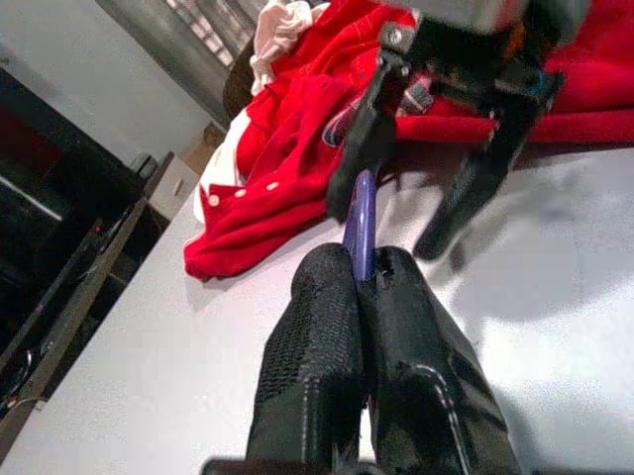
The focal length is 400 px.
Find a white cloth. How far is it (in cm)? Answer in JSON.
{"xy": [282, 24], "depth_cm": 57.9}
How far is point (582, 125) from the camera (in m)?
0.20
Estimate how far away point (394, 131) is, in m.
0.21
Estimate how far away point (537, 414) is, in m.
0.15
